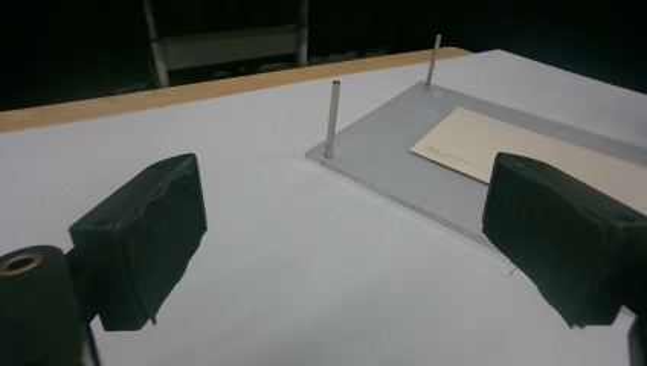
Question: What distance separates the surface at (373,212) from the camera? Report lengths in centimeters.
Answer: 24.1 cm

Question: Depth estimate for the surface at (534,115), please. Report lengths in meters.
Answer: 0.407 m

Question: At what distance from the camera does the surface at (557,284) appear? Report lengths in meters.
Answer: 0.072 m

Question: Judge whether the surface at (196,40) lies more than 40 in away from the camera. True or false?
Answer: true

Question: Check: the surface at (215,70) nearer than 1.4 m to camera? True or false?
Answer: false

